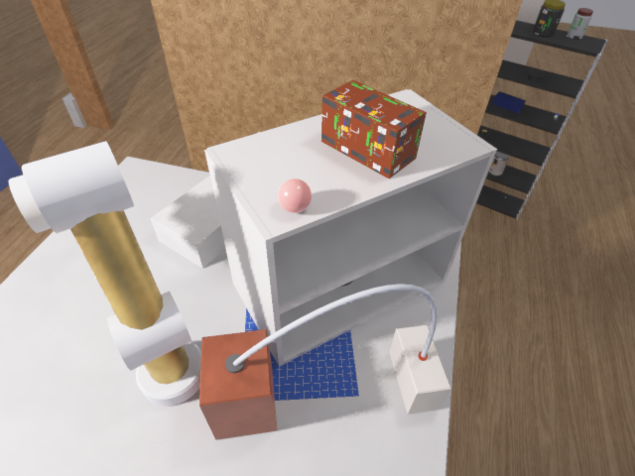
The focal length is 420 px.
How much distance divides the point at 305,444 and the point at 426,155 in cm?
49.0

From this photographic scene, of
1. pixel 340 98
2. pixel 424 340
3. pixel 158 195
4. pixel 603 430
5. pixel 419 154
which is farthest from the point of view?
pixel 603 430

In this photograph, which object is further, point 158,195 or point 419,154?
point 158,195

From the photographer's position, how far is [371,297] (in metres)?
0.85

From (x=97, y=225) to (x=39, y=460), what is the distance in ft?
1.36

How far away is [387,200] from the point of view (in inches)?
31.94

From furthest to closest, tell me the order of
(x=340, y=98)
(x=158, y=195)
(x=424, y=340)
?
(x=158, y=195) > (x=424, y=340) > (x=340, y=98)

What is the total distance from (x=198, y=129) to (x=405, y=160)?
1011 mm

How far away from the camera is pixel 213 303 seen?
0.85 meters

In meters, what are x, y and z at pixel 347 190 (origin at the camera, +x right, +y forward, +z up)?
(0.042, 0.581, 0.065)

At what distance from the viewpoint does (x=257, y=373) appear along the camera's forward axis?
601 millimetres

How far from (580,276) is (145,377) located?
2.08 m

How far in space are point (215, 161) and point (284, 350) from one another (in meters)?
0.36

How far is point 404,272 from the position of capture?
0.90 m

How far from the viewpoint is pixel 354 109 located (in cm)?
57.7

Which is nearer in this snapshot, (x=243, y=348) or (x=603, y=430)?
(x=243, y=348)

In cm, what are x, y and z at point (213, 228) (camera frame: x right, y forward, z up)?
(-21.8, 89.0, 2.0)

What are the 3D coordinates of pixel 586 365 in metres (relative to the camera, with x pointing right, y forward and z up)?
(1.112, 1.747, -0.526)

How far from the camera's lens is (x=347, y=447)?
0.67m

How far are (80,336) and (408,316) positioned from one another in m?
0.63

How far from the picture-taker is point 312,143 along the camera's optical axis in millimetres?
657

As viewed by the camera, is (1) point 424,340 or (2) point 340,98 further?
(1) point 424,340

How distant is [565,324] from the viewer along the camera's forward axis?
1878 millimetres
